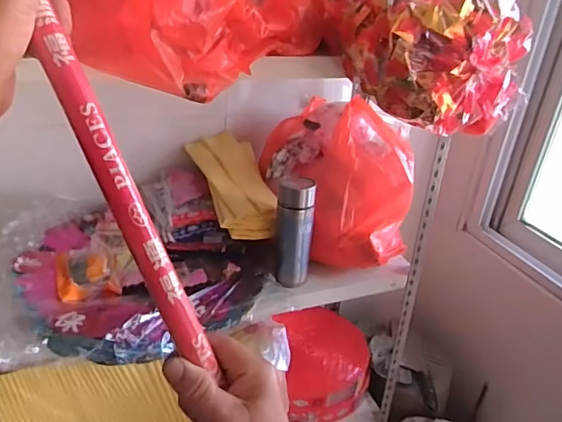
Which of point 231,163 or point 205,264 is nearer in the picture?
point 205,264

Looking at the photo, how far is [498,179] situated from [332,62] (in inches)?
29.74

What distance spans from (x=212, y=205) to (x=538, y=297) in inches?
32.34

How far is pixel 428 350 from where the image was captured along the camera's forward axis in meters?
1.284

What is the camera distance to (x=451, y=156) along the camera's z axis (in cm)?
128.7

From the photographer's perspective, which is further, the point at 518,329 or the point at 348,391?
the point at 518,329

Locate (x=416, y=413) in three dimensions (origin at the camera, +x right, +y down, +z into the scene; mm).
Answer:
(320, 479, 1117)

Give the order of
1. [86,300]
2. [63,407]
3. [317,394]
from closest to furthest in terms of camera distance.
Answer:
[86,300]
[63,407]
[317,394]

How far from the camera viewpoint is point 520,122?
116.6 centimetres

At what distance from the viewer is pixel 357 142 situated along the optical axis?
923 mm

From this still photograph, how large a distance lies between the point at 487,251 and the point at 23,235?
1079mm

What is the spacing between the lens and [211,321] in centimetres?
75.2

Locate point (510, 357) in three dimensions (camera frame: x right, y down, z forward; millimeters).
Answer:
(653, 417, 1345)

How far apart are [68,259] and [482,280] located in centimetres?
106.7

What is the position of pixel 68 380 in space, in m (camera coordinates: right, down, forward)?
(-0.419, 0.334, 0.933)

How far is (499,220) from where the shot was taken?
1261 mm

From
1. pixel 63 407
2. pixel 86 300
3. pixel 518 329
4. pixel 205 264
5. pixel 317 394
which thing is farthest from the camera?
pixel 518 329

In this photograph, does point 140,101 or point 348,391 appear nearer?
point 140,101

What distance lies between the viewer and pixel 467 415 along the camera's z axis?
1347 mm

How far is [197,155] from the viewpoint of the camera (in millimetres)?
983

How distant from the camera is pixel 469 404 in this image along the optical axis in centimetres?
134.0

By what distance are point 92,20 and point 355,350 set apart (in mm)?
963

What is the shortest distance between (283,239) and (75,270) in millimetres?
352
